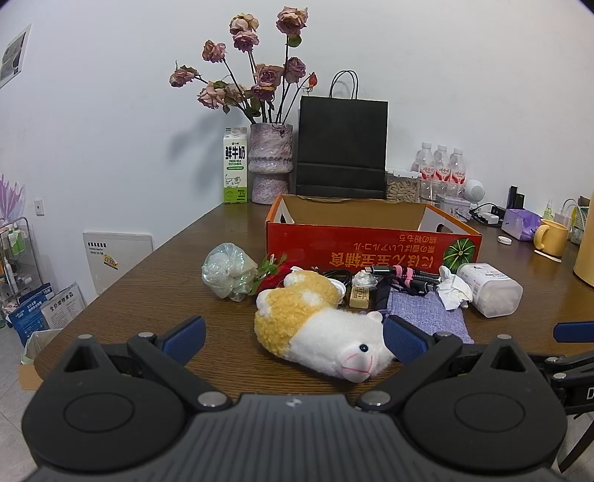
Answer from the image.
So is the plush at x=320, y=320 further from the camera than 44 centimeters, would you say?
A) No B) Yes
A
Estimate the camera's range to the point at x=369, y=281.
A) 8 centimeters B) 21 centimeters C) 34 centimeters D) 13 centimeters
C
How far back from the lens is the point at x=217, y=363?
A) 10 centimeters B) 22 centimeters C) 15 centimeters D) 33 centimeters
B
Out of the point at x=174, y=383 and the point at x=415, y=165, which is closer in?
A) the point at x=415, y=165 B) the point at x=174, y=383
B
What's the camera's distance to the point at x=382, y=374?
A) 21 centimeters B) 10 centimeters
A
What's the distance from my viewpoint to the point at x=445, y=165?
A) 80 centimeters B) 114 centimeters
A
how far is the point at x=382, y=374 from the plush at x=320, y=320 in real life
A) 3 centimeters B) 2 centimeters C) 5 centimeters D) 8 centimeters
D
